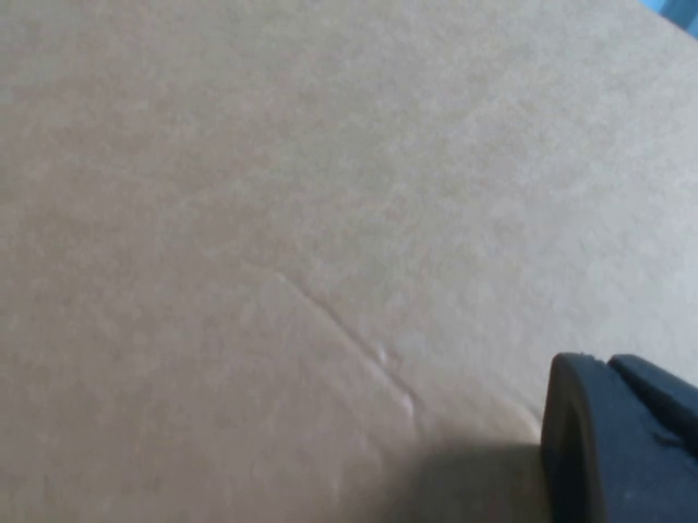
1. Is the spot at pixel (599, 392) in excess of 4 centimeters from the lens? Write 1 for yes and 0 for no.
1
2. does the camera sit more than 10 centimeters from the spot at pixel (664, 476)
Write 1 for yes and 0 for no.
0
3. please estimate depth for the spot at pixel (540, 451)
I need it in cm.
11.9
